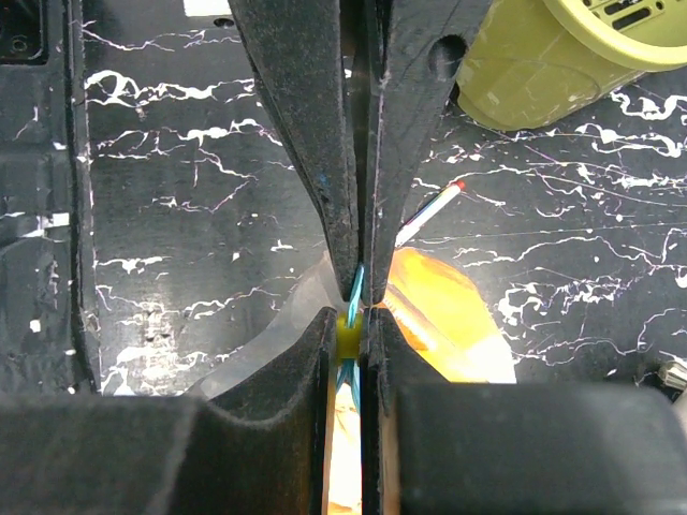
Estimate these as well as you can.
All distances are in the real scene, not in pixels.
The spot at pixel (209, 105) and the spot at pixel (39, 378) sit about 22.8 centimetres from each other.
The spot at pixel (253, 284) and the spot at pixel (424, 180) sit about 16.4 centimetres from each other.
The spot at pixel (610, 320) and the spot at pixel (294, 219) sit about 29.4 centimetres from each other.
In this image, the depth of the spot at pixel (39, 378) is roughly 32.9 centimetres.
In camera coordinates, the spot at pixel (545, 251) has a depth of 40.0 centimetres.
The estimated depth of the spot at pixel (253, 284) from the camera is 35.7 centimetres.
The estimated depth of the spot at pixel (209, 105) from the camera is 36.9 centimetres.
